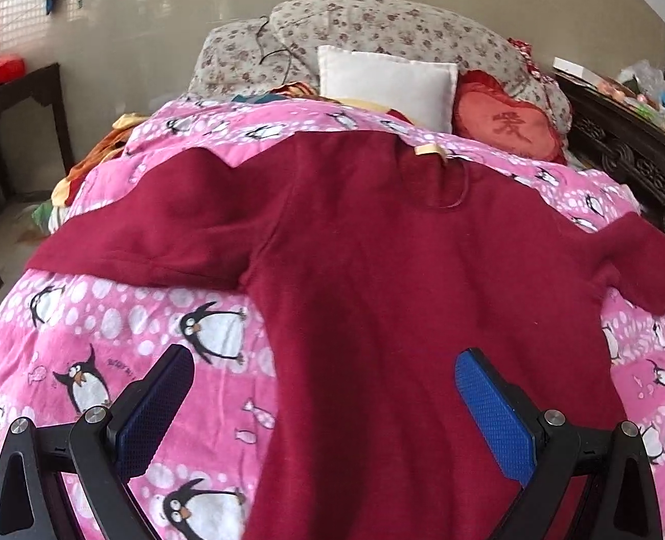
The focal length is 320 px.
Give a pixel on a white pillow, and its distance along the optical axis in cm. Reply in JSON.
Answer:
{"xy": [387, 81], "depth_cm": 72.8}

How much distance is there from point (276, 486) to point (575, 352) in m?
0.274

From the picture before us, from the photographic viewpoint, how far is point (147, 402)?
70 mm

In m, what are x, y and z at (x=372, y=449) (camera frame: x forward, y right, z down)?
(0.171, 0.025, 0.111)

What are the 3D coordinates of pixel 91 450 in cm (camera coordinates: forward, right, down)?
(4.7, -5.4, 4.2)

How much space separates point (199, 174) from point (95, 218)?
17.0cm

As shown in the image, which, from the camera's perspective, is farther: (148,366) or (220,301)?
(220,301)

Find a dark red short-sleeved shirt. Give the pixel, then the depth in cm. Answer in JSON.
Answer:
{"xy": [380, 299], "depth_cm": 24.4}

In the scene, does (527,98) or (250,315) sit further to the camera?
(527,98)

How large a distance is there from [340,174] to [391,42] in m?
0.766

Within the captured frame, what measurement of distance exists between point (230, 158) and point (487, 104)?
2.753 feet

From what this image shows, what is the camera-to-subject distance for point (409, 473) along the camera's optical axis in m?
0.161

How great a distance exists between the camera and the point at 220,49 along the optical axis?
75.4cm

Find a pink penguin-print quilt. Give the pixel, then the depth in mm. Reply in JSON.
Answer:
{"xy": [124, 339], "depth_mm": 195}

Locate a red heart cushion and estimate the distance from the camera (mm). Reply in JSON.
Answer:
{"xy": [507, 122], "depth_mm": 757}

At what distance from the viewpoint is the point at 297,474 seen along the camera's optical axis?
15.2 centimetres

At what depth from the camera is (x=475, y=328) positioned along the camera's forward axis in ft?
0.769

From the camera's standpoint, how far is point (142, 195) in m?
0.255

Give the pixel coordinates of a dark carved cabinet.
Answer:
(645, 171)

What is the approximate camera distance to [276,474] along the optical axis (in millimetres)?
153

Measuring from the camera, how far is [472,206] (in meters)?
0.310

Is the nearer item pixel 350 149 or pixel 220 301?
pixel 220 301
